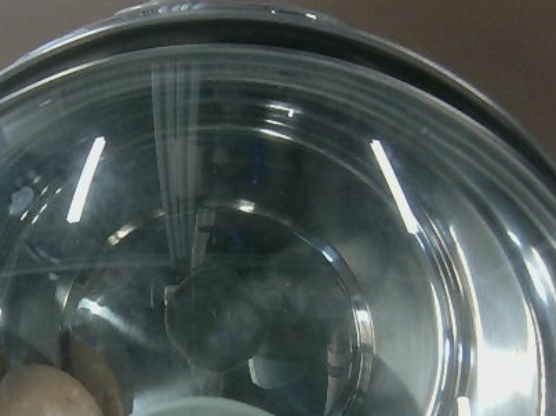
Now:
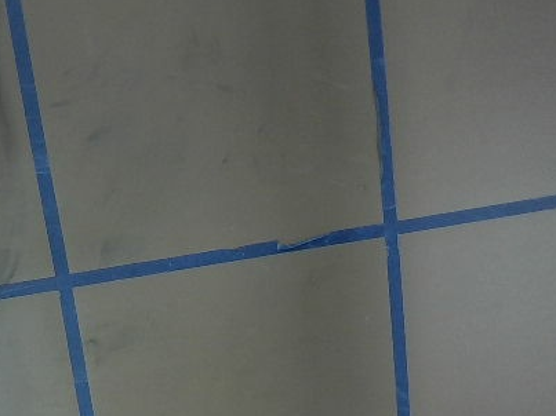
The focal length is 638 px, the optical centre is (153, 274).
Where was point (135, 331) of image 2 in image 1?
out of view
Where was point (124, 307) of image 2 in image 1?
out of view
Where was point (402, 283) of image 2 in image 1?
out of view
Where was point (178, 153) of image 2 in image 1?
out of view
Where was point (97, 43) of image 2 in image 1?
out of view
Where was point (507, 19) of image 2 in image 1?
out of view
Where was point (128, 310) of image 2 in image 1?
out of view
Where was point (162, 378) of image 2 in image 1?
out of view
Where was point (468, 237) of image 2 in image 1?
out of view
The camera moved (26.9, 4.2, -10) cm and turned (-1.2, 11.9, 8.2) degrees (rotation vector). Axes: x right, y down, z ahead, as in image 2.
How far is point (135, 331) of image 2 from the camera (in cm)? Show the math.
Same point in image 1: out of view, so can't triangulate
Depth by eye ≈ 45.4 cm
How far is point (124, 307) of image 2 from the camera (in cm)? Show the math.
Same point in image 1: out of view, so can't triangulate
Depth by eye ≈ 45.0 cm
